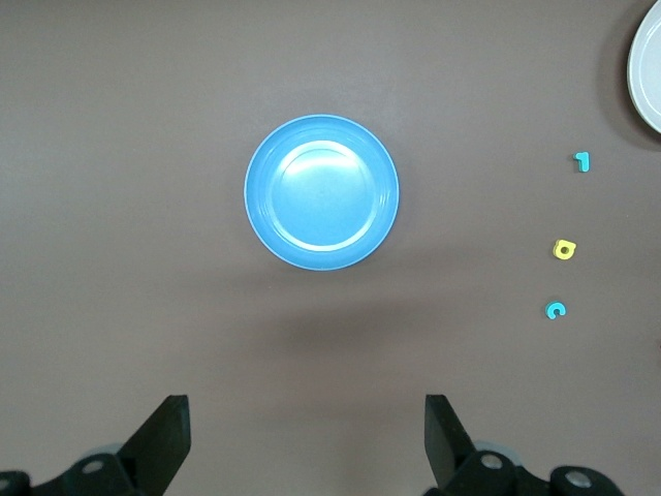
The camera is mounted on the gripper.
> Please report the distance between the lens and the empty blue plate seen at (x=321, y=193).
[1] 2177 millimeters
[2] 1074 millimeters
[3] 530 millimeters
3
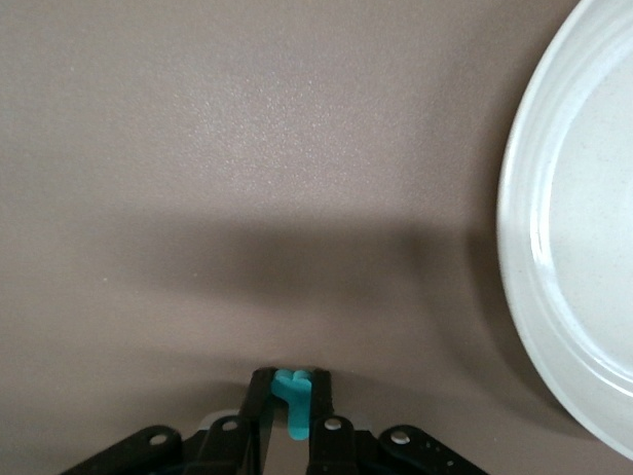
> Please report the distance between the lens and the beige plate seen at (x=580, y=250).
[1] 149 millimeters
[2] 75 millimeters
1
